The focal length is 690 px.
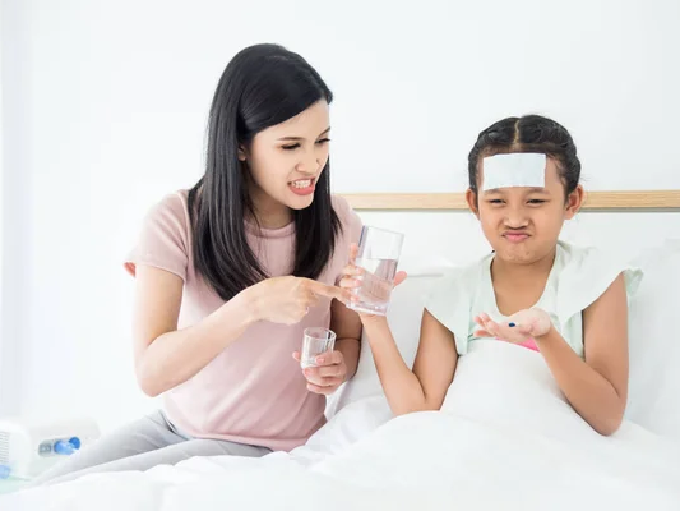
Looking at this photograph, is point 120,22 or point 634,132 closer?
point 634,132

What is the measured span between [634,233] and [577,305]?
436mm

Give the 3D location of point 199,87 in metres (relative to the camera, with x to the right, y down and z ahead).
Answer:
(-0.48, -0.57, 2.37)

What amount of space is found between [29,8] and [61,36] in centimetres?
18

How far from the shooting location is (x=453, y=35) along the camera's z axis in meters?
1.85

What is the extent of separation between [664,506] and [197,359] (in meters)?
0.76

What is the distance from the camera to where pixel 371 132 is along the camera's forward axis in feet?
6.56

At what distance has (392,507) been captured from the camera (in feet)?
2.46

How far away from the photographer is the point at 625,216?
158 cm

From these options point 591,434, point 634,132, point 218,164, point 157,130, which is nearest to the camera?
point 591,434

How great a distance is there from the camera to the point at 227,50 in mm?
2315

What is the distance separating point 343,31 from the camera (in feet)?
6.75

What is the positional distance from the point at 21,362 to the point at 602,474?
2.42m

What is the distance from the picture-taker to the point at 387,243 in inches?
44.3

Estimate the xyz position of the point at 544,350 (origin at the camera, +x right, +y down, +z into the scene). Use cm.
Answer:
(33, 15, 110)

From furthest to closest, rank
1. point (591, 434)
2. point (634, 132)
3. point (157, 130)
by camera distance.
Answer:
point (157, 130) → point (634, 132) → point (591, 434)

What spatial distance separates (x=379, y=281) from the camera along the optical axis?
1.14 metres

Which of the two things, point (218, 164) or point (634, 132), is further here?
point (634, 132)

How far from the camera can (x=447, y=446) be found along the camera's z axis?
2.98 feet

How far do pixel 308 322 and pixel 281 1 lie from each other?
122 cm

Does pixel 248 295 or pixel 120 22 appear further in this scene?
pixel 120 22

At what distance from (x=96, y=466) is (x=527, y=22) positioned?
141cm

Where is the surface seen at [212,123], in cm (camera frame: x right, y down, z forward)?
(-24, -25, 131)
